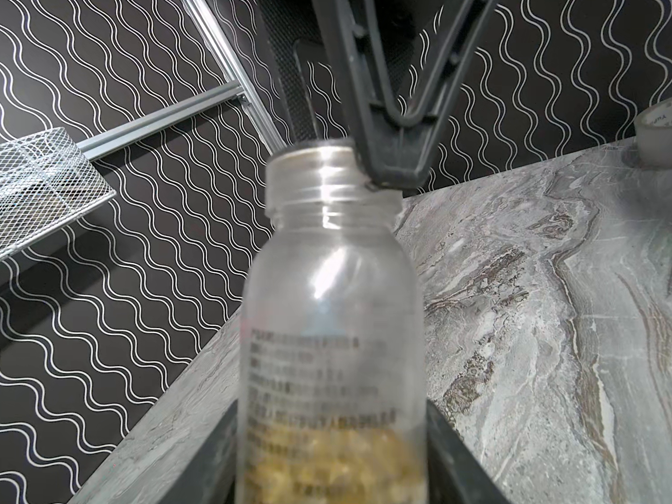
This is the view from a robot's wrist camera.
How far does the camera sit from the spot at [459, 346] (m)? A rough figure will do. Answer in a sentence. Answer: The camera sees the spot at [459, 346] at a depth of 0.32 m.
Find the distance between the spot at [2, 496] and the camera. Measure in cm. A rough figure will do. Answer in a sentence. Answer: The spot at [2, 496] has a depth from the camera of 44 cm.
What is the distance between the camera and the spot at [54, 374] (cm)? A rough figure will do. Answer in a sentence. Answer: The depth of the spot at [54, 374] is 49 cm.
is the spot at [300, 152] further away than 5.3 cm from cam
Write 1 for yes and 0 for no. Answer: 1
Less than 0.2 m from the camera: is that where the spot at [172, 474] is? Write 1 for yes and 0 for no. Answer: 0
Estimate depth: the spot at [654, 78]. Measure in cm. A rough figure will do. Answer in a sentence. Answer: The spot at [654, 78] appears at a camera distance of 42 cm.
